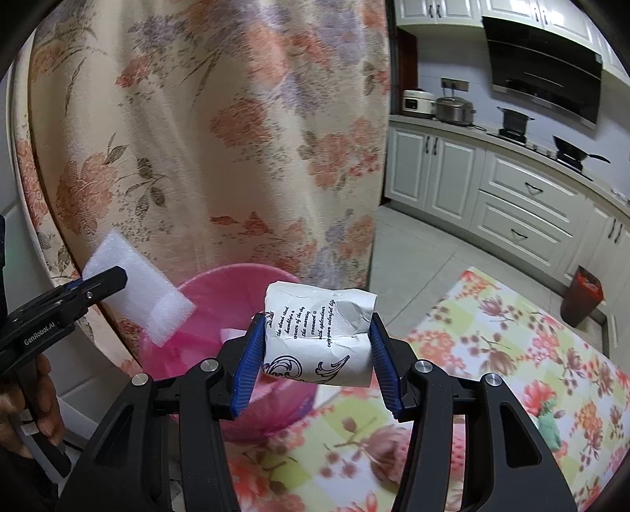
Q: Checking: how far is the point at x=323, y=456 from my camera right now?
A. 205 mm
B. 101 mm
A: A
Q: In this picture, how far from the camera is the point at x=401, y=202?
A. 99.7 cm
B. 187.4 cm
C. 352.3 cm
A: B
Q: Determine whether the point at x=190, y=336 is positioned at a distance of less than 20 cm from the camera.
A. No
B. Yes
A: A
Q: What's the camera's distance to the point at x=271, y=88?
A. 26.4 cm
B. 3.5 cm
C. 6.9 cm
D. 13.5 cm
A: A
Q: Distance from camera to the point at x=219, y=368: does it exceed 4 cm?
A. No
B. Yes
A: B
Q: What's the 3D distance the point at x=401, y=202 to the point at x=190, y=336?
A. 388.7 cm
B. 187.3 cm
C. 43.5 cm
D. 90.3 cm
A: B
